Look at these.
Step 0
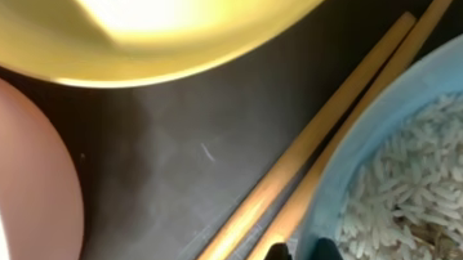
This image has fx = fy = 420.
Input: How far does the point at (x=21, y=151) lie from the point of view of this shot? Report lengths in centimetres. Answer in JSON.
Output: {"value_cm": 12.6}
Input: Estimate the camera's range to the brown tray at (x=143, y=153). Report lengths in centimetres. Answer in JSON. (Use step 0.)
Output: {"value_cm": 14.9}
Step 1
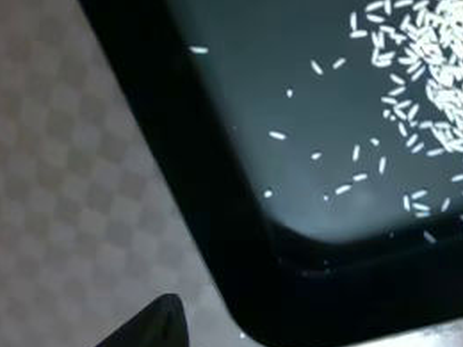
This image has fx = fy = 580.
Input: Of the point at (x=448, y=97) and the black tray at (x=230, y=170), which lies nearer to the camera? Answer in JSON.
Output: {"value": "point at (x=448, y=97)"}
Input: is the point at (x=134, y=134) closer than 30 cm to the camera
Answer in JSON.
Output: {"value": true}
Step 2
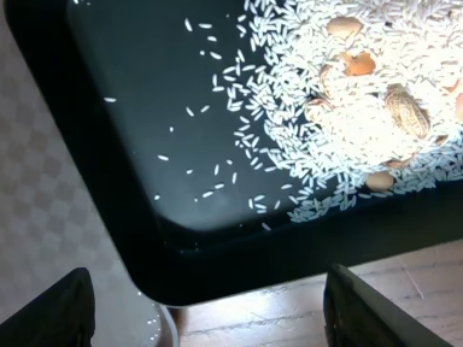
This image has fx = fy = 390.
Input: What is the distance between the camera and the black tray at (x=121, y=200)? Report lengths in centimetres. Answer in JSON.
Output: {"value_cm": 21.5}
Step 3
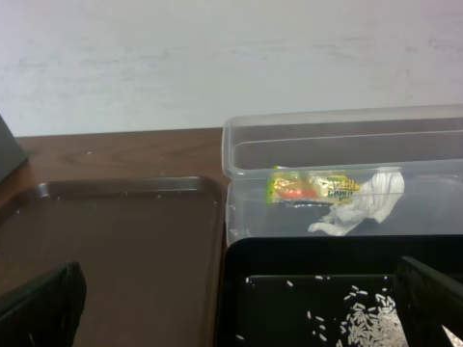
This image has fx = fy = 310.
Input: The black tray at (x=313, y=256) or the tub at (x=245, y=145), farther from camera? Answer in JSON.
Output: {"value": "tub"}
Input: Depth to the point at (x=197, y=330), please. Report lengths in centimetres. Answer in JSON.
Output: {"value_cm": 25.9}
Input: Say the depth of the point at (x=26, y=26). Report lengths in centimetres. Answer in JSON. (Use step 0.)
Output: {"value_cm": 14.6}
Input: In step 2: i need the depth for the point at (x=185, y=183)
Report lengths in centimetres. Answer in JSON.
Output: {"value_cm": 23.0}
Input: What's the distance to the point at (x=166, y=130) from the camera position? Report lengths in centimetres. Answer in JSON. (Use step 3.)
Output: {"value_cm": 62.3}
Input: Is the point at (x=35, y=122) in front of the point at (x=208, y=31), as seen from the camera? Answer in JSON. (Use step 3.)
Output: {"value": false}
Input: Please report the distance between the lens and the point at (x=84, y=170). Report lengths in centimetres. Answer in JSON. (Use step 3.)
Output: {"value_cm": 51.0}
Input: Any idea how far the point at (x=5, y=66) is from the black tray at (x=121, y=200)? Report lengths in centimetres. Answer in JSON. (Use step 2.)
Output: {"value_cm": 10.5}
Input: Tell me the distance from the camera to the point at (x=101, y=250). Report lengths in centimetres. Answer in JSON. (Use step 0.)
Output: {"value_cm": 15.9}
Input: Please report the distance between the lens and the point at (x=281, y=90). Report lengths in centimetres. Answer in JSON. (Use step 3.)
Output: {"value_cm": 57.6}
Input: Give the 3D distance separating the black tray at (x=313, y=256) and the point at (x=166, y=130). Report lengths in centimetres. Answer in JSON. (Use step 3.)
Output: {"value_cm": 42.4}
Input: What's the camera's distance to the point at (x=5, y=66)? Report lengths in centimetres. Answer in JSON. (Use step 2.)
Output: {"value_cm": 21.6}
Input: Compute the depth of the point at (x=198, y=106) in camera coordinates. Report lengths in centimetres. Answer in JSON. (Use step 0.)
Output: {"value_cm": 14.1}
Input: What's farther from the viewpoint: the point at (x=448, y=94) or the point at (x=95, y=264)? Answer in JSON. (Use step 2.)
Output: {"value": "point at (x=95, y=264)"}
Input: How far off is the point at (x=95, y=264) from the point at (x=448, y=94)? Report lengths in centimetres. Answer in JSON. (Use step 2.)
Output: {"value_cm": 22.6}
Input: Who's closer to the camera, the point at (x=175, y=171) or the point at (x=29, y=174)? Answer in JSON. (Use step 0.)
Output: {"value": "point at (x=29, y=174)"}
